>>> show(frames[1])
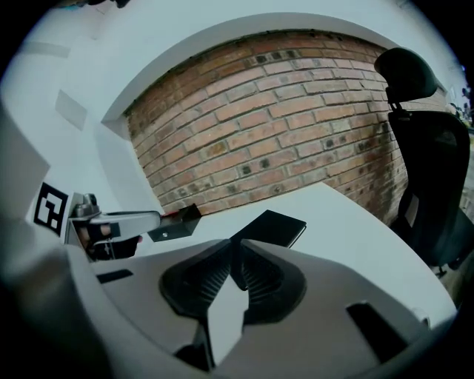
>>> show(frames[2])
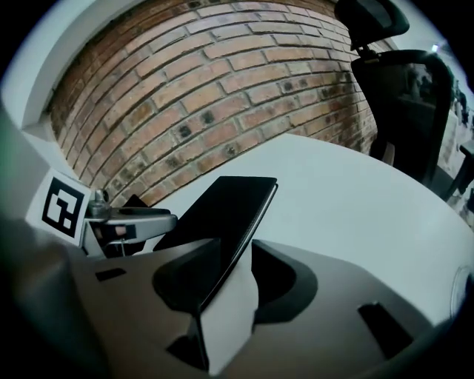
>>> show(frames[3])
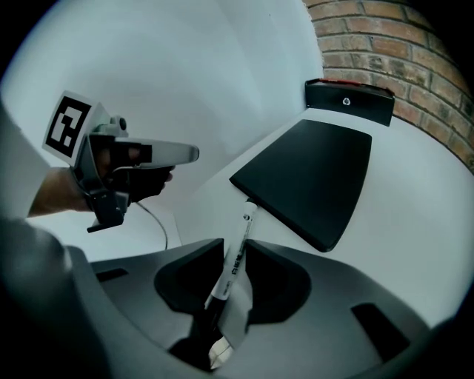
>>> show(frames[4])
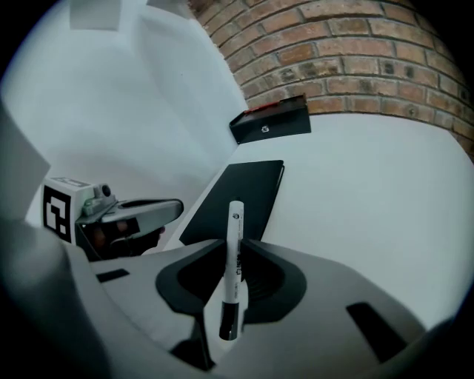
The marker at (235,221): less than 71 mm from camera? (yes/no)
No.
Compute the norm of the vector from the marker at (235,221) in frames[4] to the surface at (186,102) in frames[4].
About 361 mm.
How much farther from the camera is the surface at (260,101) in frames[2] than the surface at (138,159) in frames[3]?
204 mm.
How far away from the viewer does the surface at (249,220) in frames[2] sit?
About 144 mm.
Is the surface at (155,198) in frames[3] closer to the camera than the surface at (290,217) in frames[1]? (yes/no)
No.
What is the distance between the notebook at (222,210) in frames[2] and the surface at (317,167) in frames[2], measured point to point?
About 182 mm.
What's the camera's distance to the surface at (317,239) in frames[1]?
About 207 mm.
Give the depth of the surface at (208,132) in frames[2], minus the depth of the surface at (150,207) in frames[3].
-48 mm.
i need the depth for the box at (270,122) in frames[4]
About 275 mm.
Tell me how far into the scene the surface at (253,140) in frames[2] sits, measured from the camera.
About 348 mm.
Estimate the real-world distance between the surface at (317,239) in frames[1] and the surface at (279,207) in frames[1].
About 178 mm.
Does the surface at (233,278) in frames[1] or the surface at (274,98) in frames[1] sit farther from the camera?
The surface at (274,98) in frames[1].
